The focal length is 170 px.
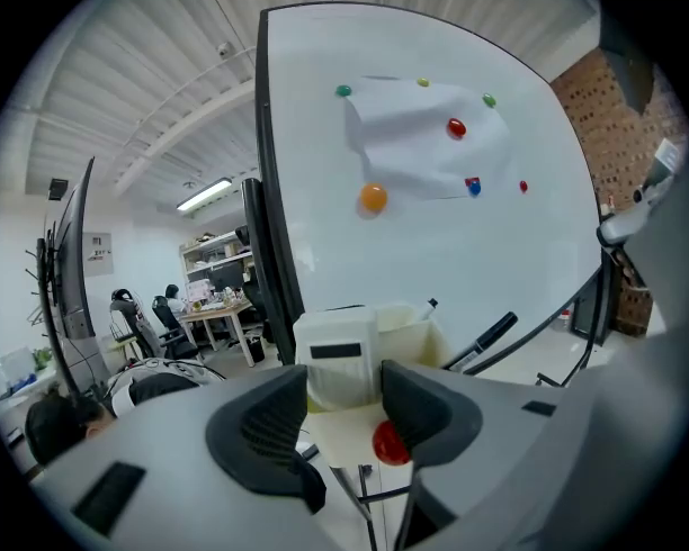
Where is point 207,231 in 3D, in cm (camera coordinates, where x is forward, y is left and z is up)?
(308.1, 299.0, 96.9)

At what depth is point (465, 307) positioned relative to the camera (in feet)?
0.678

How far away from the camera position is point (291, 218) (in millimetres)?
176

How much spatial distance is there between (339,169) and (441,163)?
138 mm

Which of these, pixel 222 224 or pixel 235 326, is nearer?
pixel 235 326

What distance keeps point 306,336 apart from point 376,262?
11.8 centimetres

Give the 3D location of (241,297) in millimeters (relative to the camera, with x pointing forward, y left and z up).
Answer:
(2152, 1431, -306)

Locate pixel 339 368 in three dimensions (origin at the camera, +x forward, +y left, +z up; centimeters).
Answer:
(10.0, 0.3, -5.9)

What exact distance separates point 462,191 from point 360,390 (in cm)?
26.0

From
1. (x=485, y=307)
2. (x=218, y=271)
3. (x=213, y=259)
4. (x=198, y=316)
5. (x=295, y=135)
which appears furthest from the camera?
(x=213, y=259)

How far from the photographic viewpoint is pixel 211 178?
7.634ft

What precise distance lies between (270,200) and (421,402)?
8.45 inches

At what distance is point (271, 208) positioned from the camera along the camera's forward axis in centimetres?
17.2

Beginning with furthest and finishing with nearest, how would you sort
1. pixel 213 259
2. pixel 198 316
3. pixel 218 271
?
pixel 213 259, pixel 218 271, pixel 198 316

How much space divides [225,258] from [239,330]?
5.773 ft

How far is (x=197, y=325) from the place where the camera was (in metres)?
2.602

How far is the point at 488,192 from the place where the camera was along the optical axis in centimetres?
19.7

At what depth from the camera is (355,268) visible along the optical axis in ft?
0.612

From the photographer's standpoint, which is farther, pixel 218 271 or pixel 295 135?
pixel 218 271

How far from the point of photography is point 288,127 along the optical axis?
166 millimetres

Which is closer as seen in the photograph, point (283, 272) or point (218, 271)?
point (283, 272)

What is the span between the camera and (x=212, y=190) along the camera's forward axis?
214.2 cm

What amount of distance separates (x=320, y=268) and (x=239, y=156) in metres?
3.243
